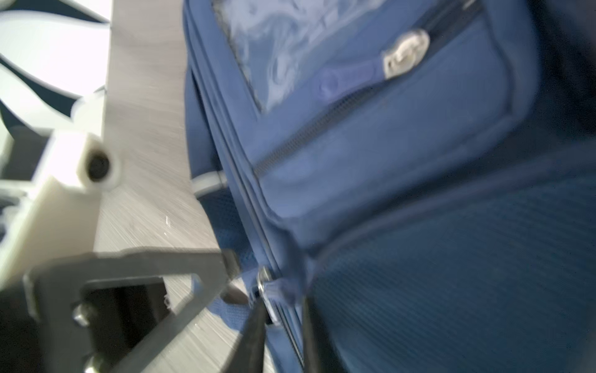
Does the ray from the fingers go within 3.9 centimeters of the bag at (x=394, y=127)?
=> No.
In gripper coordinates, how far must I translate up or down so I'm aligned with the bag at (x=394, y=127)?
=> 7.2 centimeters up.
